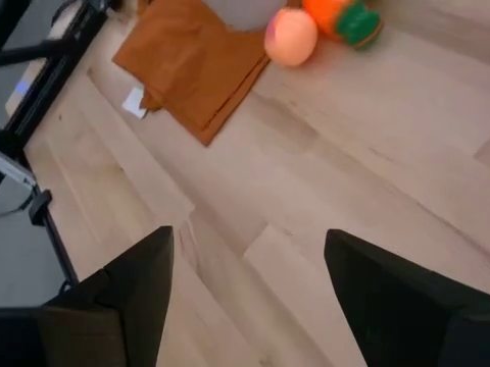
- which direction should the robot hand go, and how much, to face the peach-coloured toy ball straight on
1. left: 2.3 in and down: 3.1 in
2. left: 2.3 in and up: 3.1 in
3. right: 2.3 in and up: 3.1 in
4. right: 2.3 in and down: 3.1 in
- 3
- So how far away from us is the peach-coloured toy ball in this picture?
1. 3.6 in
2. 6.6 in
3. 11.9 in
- 3
